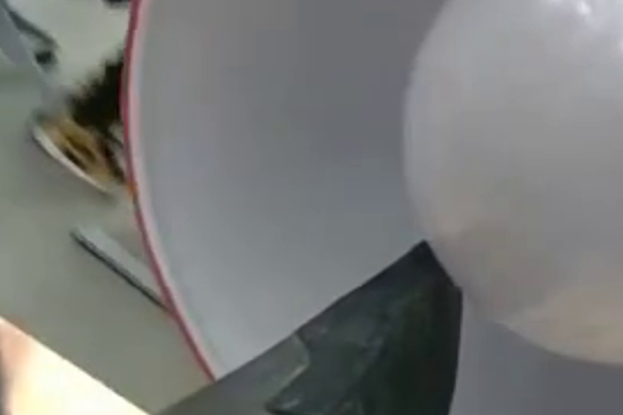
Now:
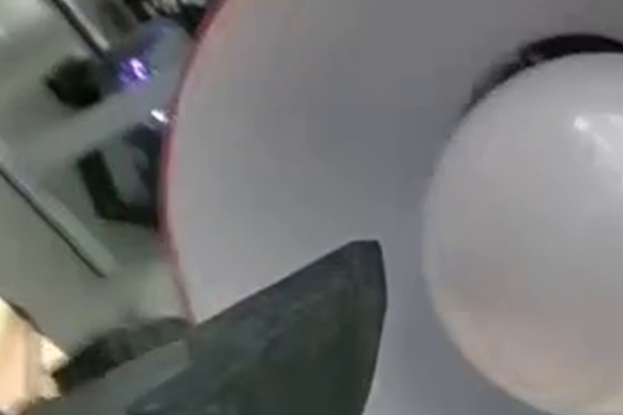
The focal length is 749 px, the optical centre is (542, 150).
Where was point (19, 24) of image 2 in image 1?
hidden
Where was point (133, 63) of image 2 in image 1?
hidden
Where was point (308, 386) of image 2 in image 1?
on the gripper
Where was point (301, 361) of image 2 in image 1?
on the gripper
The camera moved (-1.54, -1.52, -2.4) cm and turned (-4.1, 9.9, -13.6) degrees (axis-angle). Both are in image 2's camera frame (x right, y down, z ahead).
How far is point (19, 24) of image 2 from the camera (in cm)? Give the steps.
Same point in image 1: hidden, so can't triangulate
Depth ≈ 208.3 cm
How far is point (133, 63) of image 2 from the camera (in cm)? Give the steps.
Same point in image 1: hidden, so can't triangulate
Depth ≈ 207.8 cm
